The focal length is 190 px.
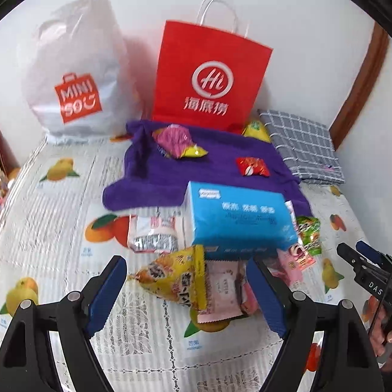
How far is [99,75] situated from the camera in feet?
0.791

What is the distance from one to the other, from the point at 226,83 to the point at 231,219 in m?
0.291

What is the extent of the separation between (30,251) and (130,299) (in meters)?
0.157

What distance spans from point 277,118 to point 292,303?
0.531 meters

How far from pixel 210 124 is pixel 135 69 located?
236 mm

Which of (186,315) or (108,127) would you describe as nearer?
(186,315)

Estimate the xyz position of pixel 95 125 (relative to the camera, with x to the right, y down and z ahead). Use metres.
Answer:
(-0.201, -0.147, 0.317)

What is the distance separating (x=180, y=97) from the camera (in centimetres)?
35.1

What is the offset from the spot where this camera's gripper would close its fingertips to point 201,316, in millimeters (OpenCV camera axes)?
(14, 90, 47)

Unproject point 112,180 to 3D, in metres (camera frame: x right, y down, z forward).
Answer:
(-0.138, -0.028, 0.286)

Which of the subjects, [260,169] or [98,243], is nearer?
[98,243]

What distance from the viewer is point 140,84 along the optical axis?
1.298 feet

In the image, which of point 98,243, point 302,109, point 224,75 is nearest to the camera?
point 98,243

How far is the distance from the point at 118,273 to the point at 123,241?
0.463 feet

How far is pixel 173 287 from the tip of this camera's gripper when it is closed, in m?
0.047

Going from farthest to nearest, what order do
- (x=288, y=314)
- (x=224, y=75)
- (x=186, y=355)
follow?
(x=224, y=75) > (x=186, y=355) > (x=288, y=314)

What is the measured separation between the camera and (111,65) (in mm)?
237

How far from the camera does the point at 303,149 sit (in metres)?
0.476

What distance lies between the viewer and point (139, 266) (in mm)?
207

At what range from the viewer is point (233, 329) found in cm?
17.4

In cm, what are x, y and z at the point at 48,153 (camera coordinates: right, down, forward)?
(-31.5, -10.1, 29.9)

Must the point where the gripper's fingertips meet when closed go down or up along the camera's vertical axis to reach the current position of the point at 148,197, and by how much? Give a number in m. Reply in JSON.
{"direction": "up", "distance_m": 0.042}

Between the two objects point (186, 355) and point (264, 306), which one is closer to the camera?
point (264, 306)

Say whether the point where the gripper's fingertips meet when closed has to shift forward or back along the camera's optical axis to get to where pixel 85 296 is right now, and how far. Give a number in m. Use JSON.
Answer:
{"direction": "back", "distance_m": 0.064}

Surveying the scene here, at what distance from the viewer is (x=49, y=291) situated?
0.488ft

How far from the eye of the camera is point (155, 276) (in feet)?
0.482

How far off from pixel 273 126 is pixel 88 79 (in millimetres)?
458
